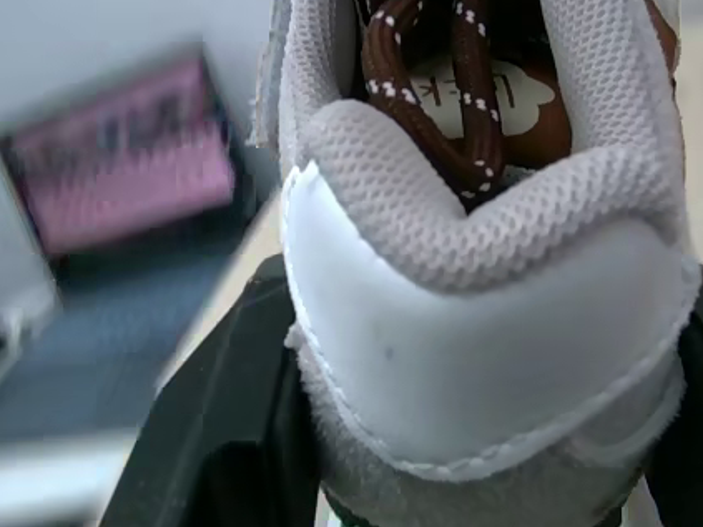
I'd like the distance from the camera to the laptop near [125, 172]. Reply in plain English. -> About 30.4 inches from the camera.
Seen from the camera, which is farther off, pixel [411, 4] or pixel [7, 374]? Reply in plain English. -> It's pixel [7, 374].
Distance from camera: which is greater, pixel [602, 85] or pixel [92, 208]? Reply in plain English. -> It's pixel [92, 208].
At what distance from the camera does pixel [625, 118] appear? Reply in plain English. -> It's roughly 2.3 inches from the lens.
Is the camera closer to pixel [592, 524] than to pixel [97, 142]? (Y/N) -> Y.
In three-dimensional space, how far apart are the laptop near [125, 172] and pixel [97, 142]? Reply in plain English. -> My estimate is 1.9 inches.
